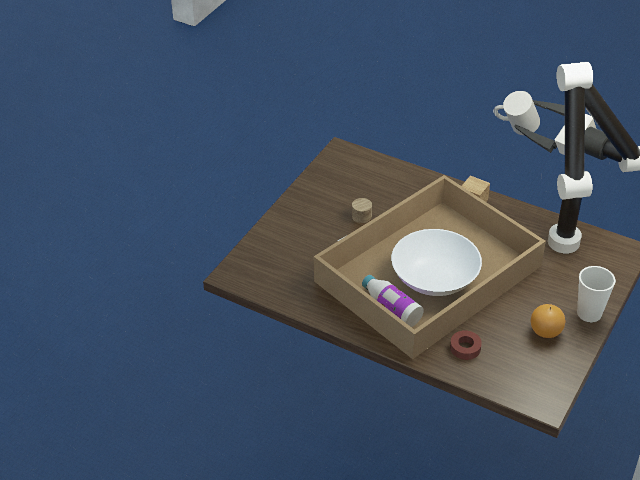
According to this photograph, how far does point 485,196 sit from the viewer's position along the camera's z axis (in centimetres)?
260.0

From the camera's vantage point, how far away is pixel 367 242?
248.6 centimetres

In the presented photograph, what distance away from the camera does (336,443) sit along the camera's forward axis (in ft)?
9.815

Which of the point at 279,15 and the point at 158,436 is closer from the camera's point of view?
the point at 158,436

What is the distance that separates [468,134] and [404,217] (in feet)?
4.914

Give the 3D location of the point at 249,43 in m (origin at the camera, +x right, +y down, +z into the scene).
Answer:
(-0.276, -0.769, 4.397)

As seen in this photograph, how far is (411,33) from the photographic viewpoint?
4.439m

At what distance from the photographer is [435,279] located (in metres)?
2.427

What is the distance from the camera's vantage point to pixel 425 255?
247.0 cm

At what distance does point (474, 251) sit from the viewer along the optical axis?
242.4 centimetres

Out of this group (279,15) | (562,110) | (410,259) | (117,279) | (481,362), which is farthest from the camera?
(279,15)

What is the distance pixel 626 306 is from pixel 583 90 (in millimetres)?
1208

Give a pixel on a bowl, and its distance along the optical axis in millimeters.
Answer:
(436,261), 2466 millimeters

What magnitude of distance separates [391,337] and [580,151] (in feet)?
1.830

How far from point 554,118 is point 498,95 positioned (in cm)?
23.2

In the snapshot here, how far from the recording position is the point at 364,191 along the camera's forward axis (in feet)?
8.703

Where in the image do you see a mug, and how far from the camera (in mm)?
[519,111], 2642 mm

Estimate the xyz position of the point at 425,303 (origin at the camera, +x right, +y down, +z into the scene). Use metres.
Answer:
(0.223, 0.134, 2.381)

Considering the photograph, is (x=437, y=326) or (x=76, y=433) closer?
(x=437, y=326)
